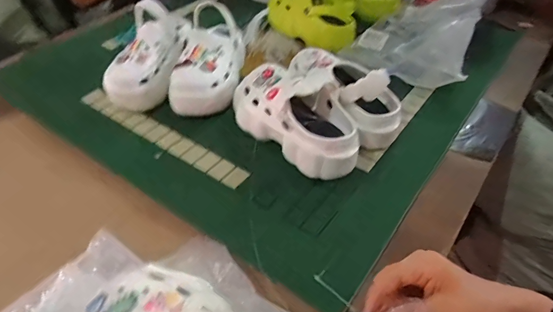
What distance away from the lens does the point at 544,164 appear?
0.711m

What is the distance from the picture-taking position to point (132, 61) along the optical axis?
2.286 feet

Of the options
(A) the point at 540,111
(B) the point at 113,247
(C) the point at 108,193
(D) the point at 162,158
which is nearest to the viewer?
(B) the point at 113,247

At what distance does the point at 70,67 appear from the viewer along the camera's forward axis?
2.527 feet

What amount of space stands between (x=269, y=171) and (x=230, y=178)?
0.061 m

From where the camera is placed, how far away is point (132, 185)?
0.605 metres

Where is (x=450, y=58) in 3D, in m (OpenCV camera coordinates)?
(0.360, -0.200, 0.741)

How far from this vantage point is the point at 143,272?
1.404 ft

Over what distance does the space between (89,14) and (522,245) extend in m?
1.541

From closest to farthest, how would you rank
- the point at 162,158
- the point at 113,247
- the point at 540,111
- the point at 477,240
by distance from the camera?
the point at 113,247, the point at 162,158, the point at 540,111, the point at 477,240

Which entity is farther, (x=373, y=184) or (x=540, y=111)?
(x=540, y=111)

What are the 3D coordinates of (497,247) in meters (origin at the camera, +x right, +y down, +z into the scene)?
(0.575, 0.237, 0.910)

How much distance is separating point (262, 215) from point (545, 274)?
0.693 meters

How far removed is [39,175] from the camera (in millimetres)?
553

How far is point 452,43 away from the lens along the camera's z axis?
0.762m

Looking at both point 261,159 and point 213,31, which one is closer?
point 261,159

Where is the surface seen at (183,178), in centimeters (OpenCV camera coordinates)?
(-14.5, 3.7, 61.2)

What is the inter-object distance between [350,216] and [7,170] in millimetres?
478

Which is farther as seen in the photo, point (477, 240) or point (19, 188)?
point (477, 240)

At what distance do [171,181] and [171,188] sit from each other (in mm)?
13

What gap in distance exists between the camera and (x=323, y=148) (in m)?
0.543

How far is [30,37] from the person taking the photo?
1.988 metres

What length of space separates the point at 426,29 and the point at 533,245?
0.520m
